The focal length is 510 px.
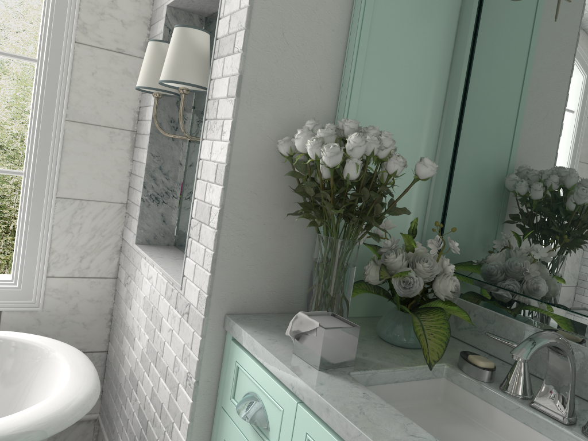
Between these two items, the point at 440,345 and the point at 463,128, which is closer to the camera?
the point at 440,345

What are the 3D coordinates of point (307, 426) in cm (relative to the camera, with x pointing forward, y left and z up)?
(115, -3, -51)

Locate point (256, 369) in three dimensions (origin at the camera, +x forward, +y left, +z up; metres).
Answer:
(1.38, 0.10, -0.46)

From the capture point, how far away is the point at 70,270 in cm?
248

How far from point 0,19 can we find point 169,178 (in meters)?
5.63

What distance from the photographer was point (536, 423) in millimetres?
1193

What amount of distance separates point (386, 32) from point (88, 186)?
1606 millimetres

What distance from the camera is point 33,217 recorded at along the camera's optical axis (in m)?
2.37

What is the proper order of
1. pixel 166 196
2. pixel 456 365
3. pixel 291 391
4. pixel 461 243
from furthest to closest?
1. pixel 166 196
2. pixel 461 243
3. pixel 456 365
4. pixel 291 391

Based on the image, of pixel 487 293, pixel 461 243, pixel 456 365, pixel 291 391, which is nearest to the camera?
pixel 291 391

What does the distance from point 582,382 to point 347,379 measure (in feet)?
2.09

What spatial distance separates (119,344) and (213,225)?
1.22m

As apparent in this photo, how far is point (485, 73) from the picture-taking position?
171 cm

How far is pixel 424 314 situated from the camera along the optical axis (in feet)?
4.78

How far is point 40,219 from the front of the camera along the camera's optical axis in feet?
7.82

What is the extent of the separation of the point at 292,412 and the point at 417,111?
109cm

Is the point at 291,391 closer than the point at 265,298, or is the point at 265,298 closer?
the point at 291,391

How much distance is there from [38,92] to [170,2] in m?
0.73

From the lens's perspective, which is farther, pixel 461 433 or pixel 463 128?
pixel 463 128

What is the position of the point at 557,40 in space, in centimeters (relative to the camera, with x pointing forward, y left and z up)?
(150, -78, 47)

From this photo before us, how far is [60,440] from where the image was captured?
256 centimetres

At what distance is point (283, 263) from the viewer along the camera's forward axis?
166 centimetres

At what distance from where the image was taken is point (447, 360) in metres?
1.47
